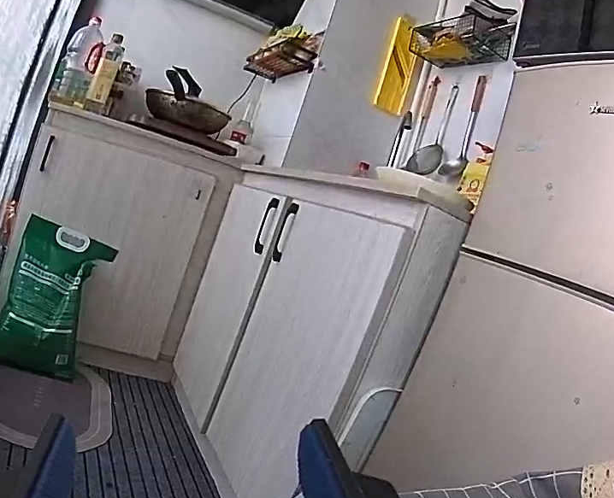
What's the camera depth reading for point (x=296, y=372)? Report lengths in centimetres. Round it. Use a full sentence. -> From where the picture was taken, point (x=296, y=372) is about 93 cm away.
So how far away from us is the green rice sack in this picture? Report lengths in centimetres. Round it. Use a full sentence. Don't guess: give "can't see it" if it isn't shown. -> In this image, the depth of the green rice sack is roughly 128 cm.
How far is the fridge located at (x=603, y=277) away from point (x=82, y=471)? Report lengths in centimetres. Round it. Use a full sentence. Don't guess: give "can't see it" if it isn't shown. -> The distance separating the fridge located at (x=603, y=277) and point (x=82, y=471) is roughly 99 cm.
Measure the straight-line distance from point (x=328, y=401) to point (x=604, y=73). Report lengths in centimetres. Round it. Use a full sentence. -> Taking depth into account, point (x=328, y=401) and point (x=604, y=73) are 64 cm apart.
